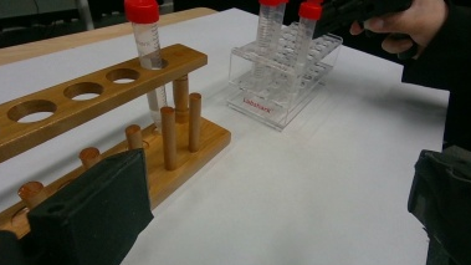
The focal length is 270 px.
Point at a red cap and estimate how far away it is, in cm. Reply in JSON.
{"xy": [149, 15], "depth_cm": 17.6}
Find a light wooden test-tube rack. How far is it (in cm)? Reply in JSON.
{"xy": [18, 136], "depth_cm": 13.5}
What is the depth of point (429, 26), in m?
0.305
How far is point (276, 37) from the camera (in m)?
0.313
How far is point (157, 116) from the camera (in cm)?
24.0
